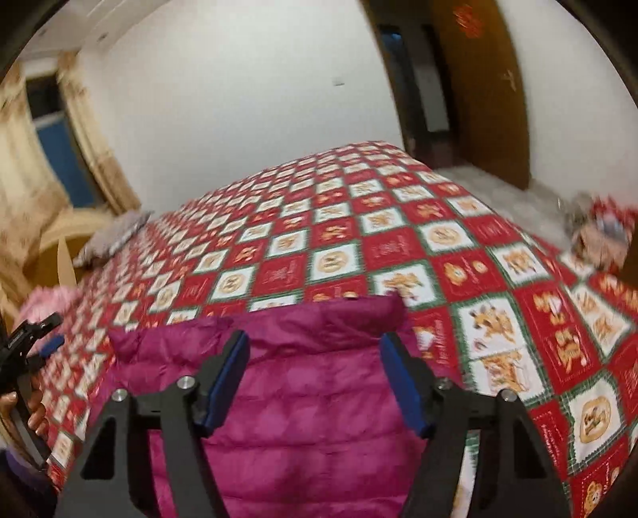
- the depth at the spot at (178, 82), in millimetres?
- 1317 millimetres.
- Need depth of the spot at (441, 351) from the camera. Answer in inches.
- 8 inches.
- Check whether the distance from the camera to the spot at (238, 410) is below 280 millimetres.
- Yes.
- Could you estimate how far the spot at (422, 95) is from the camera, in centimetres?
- 267 centimetres.
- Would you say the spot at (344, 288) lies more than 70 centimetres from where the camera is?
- No.
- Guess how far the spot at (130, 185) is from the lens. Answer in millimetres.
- 1653 millimetres.
